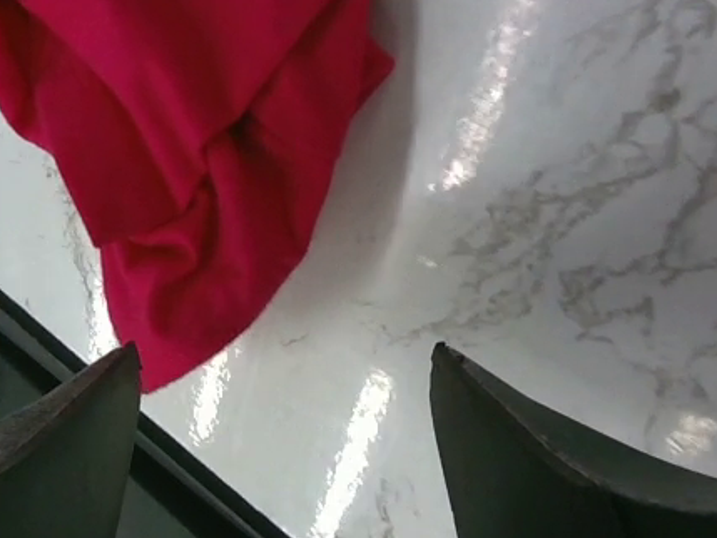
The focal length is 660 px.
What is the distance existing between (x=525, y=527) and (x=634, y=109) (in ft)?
0.275

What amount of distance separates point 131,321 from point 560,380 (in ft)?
0.362

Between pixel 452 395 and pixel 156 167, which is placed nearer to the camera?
pixel 452 395

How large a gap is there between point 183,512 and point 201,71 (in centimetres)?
19.4

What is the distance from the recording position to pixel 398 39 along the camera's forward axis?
153 mm

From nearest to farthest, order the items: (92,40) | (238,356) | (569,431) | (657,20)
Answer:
(569,431)
(657,20)
(92,40)
(238,356)

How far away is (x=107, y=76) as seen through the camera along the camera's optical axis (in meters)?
0.148

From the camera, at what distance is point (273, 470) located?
0.227 meters

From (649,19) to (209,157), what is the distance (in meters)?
0.093

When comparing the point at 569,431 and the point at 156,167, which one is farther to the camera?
the point at 156,167

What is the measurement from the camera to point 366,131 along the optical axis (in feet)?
0.542

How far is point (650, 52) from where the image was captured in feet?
0.421

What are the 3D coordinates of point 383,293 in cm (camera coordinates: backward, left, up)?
(-17.8, -0.6, -0.7)

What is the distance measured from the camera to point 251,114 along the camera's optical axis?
147 mm

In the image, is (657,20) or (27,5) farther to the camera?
(27,5)

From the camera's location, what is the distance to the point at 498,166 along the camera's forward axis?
15.1 centimetres

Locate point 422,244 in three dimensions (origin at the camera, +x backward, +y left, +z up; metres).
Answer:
(-0.167, -0.016, 0.006)

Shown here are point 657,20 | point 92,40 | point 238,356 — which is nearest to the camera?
point 657,20

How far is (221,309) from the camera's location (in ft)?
0.517

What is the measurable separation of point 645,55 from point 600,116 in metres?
0.013

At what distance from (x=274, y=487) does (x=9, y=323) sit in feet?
0.547

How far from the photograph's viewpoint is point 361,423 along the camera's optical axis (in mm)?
197

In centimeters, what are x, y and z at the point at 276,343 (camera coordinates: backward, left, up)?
(-20.6, 2.6, -2.4)
